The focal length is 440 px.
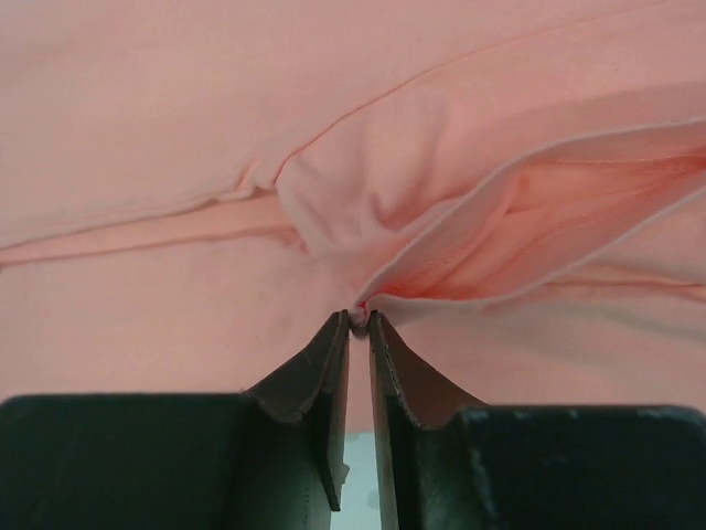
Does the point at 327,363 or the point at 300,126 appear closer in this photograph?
the point at 327,363

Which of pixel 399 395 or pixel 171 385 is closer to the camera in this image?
pixel 399 395

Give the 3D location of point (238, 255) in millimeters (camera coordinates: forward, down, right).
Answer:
(199, -7, -56)

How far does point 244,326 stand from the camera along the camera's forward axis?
206 mm

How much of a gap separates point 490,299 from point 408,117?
3.01 inches

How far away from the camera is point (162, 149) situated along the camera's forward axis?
194 millimetres

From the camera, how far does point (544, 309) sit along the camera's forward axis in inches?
6.87

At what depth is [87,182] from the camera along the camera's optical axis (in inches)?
8.13

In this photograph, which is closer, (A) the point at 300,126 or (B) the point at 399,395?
(B) the point at 399,395

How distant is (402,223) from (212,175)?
0.288ft

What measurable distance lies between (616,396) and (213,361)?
183mm

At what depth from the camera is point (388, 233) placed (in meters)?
0.170

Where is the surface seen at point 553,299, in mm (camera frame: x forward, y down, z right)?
(172, 11, 76)

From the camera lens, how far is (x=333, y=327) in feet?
0.417

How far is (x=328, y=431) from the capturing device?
84 millimetres

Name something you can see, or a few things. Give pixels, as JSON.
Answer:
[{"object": "pink cloth", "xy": [360, 315]}]

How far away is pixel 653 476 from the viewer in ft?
0.100

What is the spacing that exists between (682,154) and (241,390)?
8.18 inches
